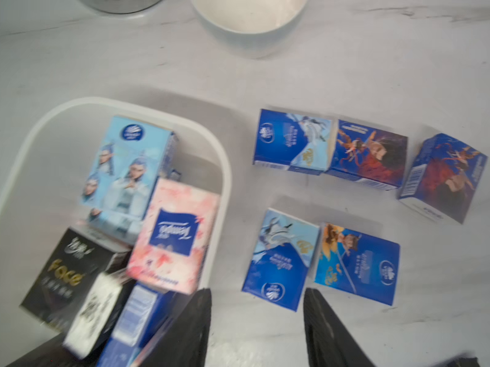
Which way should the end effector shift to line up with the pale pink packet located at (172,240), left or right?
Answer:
left
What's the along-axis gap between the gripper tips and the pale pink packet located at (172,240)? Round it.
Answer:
0.06 m
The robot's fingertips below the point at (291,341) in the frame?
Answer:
no
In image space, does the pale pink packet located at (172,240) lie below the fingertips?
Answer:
no
